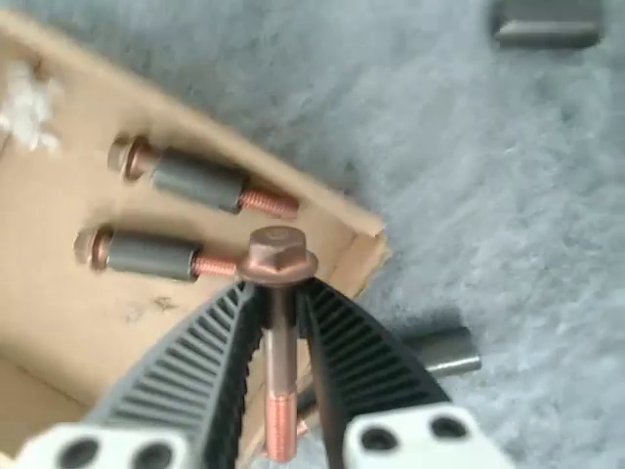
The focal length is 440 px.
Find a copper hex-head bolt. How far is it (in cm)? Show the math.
Location: (198, 180)
Edge pixels: (110, 151), (298, 208)
Span in the image = √((298 − 110)² + (208 − 151)²) = 196 px
True span ≈ 7.6 cm
Depth = focal length × true span / span in the image = 440 × 7.6 / 196 = 17.1 cm
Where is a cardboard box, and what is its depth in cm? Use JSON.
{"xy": [76, 326], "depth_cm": 20.0}
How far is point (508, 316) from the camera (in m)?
0.18
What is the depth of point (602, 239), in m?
0.17
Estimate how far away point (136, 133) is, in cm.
18.2
